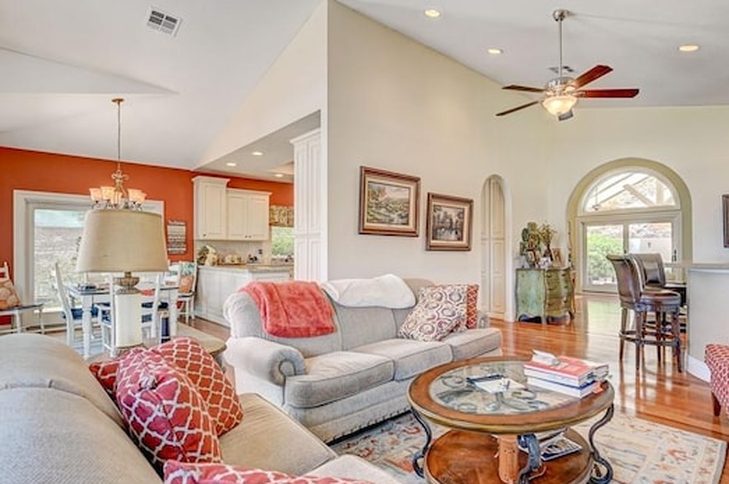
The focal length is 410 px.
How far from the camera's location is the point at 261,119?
5376mm

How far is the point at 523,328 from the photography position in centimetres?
611

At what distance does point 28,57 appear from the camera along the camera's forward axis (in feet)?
14.4

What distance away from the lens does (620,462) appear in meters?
2.31

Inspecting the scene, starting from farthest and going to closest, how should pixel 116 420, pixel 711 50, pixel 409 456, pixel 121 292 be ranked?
pixel 711 50
pixel 409 456
pixel 121 292
pixel 116 420

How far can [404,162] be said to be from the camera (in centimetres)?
493

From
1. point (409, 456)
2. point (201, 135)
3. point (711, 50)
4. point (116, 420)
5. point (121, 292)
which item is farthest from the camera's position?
point (201, 135)

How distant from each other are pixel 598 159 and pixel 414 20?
204 inches

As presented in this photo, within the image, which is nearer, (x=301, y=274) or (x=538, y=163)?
(x=301, y=274)

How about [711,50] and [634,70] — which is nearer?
[711,50]

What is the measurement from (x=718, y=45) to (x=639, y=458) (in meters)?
3.91

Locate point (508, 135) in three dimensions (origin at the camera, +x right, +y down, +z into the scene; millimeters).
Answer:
(2278, -1677, 6567)

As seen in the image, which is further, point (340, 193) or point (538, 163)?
point (538, 163)

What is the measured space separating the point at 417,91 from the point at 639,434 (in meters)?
4.12

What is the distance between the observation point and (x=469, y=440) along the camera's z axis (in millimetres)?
2264

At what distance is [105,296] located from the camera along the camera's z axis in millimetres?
4538

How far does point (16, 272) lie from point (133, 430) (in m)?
6.38

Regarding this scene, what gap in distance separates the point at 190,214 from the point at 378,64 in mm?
4659

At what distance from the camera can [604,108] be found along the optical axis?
7.49 metres

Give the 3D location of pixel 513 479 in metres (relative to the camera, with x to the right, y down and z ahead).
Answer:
(0.68, 1.09, 1.85)

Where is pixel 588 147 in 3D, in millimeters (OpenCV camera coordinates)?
(4293, -1808, 7898)

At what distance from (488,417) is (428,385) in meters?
0.49

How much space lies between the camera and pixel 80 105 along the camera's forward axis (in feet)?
16.5
